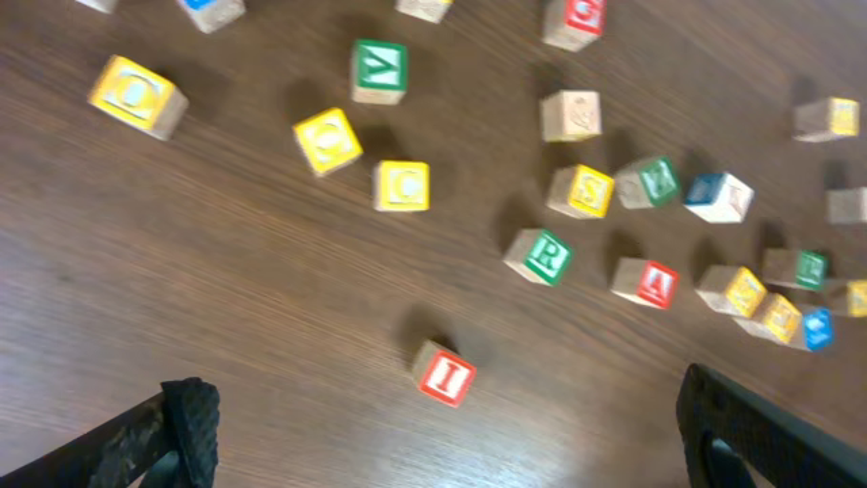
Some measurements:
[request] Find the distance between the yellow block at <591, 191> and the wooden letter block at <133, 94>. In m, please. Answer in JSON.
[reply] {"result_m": 0.294}
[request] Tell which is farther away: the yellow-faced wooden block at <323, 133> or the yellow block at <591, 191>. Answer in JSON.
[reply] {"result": "yellow block"}
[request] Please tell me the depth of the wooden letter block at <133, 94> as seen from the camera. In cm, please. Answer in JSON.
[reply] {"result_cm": 23.8}
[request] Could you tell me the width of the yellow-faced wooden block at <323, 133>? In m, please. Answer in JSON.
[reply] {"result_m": 0.032}
